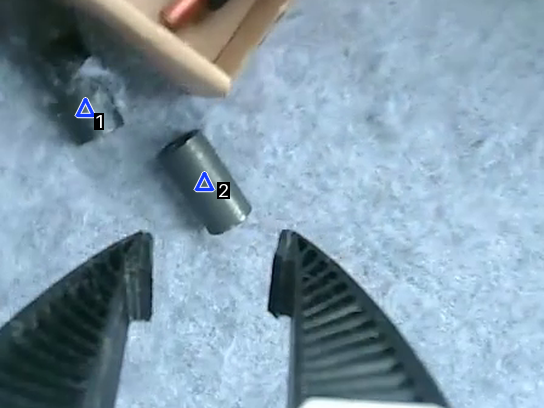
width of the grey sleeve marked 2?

18 mm.

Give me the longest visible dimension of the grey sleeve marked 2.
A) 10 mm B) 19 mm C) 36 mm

C

